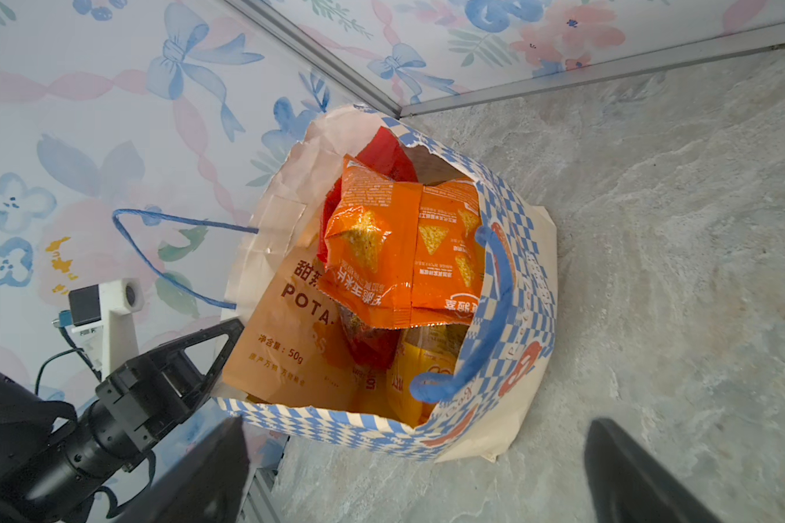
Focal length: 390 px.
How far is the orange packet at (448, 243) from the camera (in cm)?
27.5
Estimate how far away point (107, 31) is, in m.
0.565
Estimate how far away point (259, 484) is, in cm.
72.1
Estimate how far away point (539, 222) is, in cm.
42.7
